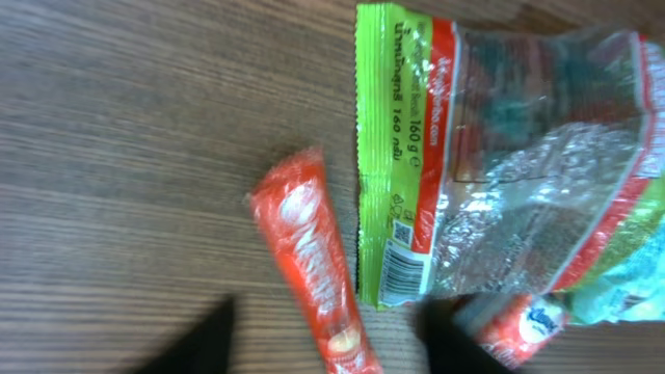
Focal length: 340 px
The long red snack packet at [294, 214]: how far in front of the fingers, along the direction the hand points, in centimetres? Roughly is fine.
Around 4 centimetres
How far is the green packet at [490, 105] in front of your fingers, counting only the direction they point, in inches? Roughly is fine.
Around 2 inches
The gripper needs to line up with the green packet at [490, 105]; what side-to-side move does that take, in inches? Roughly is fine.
Right by 2 inches
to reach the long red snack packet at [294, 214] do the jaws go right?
No
